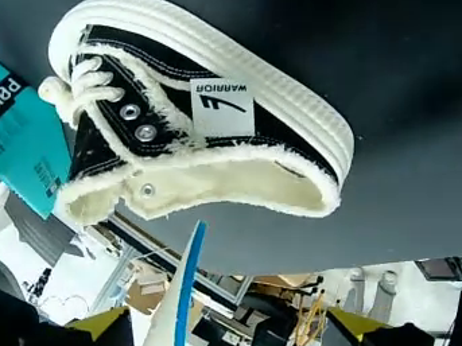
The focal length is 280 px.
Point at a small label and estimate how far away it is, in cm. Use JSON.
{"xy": [224, 109], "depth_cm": 14.8}
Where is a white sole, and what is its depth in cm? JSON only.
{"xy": [146, 15], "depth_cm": 14.9}
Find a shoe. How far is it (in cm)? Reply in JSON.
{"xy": [185, 121], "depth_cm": 14.3}
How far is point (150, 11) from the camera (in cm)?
15.0
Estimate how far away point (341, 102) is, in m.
0.160
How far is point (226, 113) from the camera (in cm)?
14.8
